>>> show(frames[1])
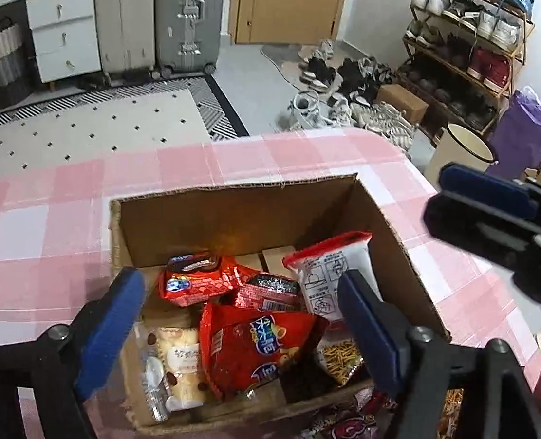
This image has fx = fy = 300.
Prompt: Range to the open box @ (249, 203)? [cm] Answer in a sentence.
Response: It's 25.1 centimeters away.

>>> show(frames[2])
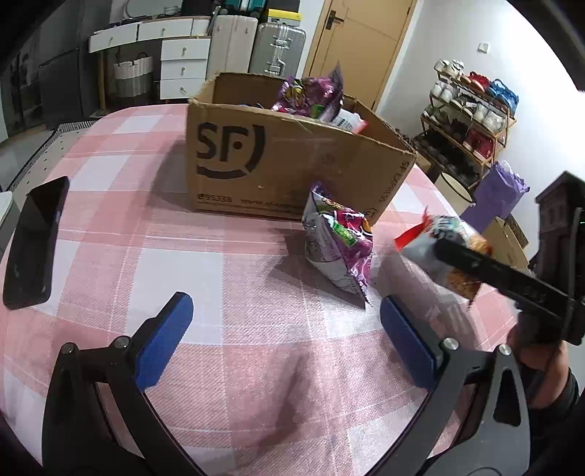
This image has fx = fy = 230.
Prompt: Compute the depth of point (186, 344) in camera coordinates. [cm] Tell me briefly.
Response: 14.1 centimeters from the camera.

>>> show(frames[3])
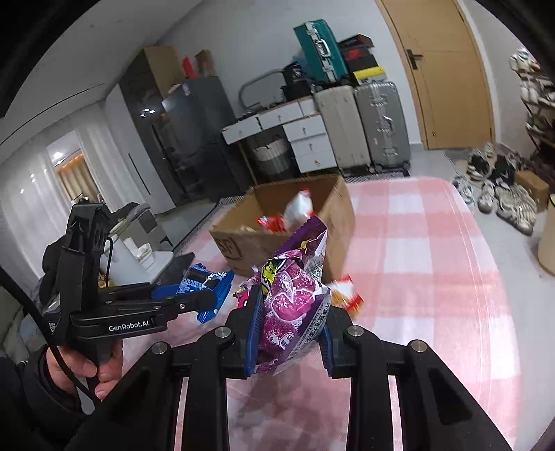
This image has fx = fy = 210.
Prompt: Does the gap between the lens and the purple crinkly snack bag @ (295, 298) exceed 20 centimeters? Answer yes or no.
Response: no

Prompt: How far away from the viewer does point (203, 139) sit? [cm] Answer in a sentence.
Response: The camera is 218.2 centimeters from point (203, 139).

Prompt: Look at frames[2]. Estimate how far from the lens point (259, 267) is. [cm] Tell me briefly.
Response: About 20.4 centimeters.

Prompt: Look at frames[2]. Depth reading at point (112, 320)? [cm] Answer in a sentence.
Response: The depth is 13.3 centimeters.

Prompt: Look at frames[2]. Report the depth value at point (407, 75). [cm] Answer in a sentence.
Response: I'd estimate 205.2 centimeters.

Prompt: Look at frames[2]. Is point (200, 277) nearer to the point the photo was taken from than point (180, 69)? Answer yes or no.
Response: yes

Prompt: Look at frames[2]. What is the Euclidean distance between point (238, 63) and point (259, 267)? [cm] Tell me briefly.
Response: 185.7 centimeters

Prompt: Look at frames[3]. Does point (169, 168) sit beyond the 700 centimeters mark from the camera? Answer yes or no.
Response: no

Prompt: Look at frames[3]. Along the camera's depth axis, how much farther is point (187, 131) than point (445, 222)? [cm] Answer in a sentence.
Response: I'd say 184.8 centimeters.

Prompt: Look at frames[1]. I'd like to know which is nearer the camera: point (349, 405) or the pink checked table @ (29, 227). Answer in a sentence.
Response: That would be point (349, 405).

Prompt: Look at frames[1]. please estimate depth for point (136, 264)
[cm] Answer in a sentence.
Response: Its depth is about 26.8 centimeters.

